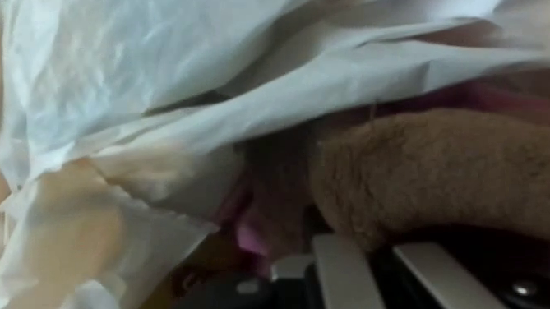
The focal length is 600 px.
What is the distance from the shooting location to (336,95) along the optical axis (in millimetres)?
144

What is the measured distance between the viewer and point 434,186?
0.13 metres

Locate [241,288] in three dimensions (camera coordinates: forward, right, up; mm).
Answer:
(115, -7, -26)

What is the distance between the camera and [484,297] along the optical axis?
0.11m

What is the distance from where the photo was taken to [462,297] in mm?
113

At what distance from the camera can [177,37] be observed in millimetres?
154

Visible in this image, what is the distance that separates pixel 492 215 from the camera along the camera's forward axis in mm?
130

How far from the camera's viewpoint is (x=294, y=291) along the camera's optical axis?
0.13 meters

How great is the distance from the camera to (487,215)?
0.13 metres

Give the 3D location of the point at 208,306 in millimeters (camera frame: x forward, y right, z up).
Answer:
(109, -12, -28)

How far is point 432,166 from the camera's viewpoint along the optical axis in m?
0.13
